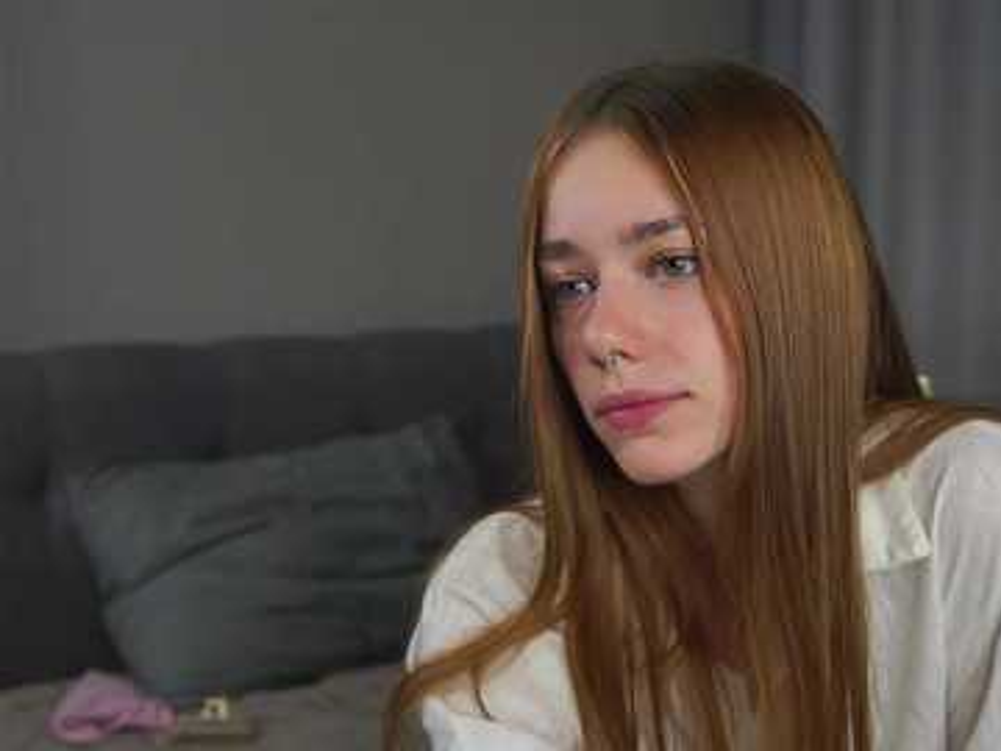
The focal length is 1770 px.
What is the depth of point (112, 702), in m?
2.090
